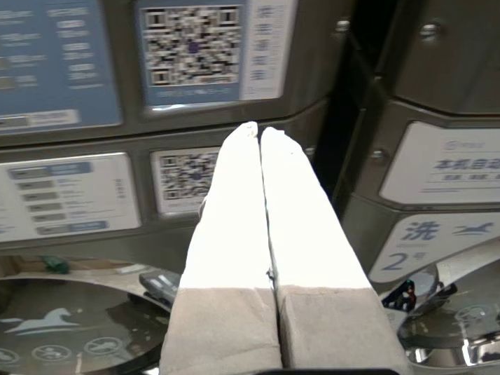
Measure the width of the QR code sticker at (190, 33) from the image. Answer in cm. about 6.3 cm
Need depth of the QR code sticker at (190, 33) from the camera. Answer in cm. about 29.9 cm
